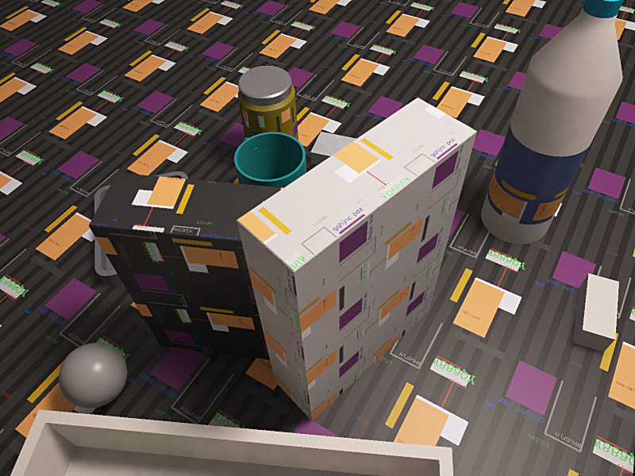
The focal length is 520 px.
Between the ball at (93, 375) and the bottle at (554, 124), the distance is 53cm.
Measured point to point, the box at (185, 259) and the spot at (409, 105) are 23cm apart.
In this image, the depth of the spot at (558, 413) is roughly 54cm.
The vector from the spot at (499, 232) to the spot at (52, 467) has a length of 57cm.
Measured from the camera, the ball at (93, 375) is 52cm away.
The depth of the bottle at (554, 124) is 53cm.
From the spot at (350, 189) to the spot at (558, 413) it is 36cm.
